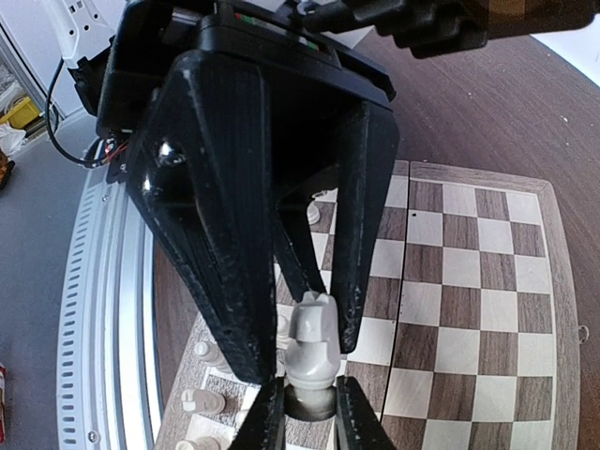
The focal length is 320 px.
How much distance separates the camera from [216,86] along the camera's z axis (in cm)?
6.0

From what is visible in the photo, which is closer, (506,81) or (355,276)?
(355,276)

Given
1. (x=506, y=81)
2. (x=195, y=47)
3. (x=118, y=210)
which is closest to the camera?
(x=195, y=47)

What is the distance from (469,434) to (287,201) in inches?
6.92

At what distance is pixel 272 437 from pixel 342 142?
0.086 metres

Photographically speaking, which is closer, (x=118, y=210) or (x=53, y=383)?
(x=53, y=383)

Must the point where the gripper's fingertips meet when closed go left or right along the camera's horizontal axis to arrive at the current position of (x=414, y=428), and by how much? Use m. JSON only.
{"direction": "right", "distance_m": 0.065}

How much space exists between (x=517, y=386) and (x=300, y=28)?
0.227 m

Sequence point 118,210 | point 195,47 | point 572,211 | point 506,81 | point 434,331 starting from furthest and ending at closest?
point 506,81
point 118,210
point 572,211
point 434,331
point 195,47

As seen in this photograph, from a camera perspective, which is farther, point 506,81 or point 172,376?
point 506,81

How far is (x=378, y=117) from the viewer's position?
94mm

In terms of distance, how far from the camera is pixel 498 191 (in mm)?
239

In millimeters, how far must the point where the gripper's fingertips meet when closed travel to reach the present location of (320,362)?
19

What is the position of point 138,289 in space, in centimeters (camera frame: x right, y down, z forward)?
(-15.8, 6.3, 27.1)

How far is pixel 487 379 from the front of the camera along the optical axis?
163mm

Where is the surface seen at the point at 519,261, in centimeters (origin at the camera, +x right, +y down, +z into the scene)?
(16.3, 2.9, 20.2)

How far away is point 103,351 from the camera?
0.237m

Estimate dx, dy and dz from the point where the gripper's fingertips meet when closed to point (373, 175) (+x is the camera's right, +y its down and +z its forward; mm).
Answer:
(19, -69, 2)

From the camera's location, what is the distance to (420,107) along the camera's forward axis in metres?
0.352

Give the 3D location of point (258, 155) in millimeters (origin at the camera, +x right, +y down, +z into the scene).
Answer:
(-10, -15, 67)

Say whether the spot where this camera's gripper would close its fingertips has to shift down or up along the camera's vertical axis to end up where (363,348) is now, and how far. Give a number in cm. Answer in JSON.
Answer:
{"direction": "down", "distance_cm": 2.6}

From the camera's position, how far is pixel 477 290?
0.648 feet

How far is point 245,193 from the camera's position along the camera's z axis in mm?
66

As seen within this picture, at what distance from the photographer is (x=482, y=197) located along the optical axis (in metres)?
0.238

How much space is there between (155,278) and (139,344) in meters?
0.065

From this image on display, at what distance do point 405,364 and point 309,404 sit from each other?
123 mm

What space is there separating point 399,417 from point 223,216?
0.560 ft
